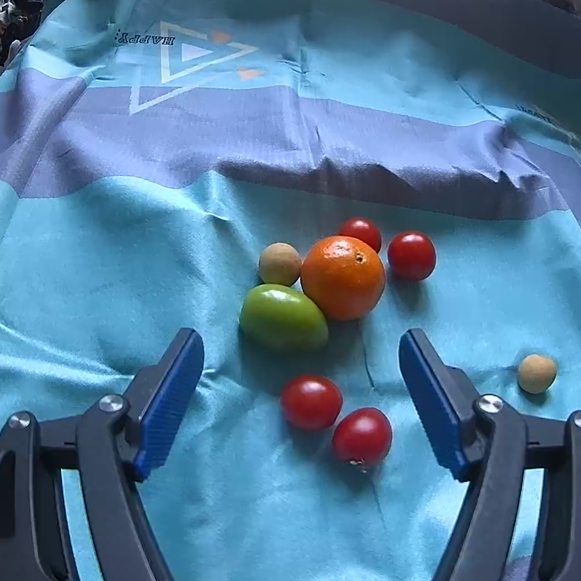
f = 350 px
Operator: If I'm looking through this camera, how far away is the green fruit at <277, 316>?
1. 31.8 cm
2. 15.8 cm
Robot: 2.
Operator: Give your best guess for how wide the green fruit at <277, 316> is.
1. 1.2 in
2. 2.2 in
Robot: 1.
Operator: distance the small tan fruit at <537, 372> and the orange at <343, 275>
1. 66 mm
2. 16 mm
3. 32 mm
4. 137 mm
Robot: 4.
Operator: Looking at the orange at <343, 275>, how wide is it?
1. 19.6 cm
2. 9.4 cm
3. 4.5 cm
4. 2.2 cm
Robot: 3.
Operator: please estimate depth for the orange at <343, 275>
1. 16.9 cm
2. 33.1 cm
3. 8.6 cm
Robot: 1.
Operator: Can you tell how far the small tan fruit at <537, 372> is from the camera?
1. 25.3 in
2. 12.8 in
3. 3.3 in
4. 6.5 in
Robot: 4.
